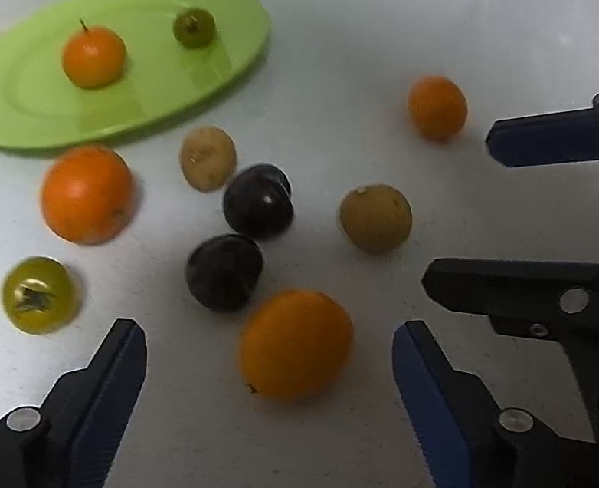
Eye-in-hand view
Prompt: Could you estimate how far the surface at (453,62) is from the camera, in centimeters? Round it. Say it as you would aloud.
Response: Twenty-nine centimetres.

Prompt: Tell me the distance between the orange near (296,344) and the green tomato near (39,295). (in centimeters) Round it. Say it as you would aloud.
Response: Nine centimetres.

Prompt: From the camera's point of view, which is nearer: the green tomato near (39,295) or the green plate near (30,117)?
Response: The green tomato.

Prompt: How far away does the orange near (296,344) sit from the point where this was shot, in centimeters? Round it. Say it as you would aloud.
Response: Fourteen centimetres.

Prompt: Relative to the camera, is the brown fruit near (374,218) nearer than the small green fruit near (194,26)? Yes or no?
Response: Yes.

